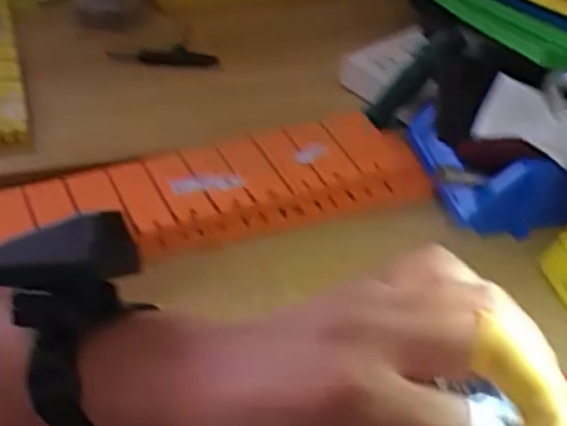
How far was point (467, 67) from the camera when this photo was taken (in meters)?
0.642

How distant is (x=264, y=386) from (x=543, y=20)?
524 millimetres

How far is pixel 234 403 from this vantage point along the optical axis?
11.04 inches

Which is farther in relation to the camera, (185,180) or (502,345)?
(185,180)

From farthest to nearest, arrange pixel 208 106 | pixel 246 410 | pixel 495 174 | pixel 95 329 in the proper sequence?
pixel 208 106 → pixel 495 174 → pixel 95 329 → pixel 246 410

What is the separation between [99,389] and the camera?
0.307 metres

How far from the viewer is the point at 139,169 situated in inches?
24.87

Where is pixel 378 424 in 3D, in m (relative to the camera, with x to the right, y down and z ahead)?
(0.031, 0.069, 0.253)

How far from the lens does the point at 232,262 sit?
0.590 meters

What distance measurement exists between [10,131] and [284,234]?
0.255m

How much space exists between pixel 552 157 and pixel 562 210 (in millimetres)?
41

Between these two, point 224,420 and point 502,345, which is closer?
point 502,345

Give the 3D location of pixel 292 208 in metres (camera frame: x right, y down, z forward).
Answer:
(0.007, -0.004, 0.607)

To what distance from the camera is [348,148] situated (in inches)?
25.68

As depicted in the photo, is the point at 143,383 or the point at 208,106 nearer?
the point at 143,383

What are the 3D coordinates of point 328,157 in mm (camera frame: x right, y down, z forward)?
(38, -47, 649)

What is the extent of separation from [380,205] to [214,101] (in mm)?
212

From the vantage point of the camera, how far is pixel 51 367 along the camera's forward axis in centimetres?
32.6

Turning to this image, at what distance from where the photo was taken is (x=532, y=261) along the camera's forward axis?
1.923 ft

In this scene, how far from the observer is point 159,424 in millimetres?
301

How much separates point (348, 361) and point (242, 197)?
352 mm

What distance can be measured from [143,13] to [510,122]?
44.8 centimetres

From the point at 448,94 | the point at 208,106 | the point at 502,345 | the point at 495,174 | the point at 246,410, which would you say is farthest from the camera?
the point at 208,106
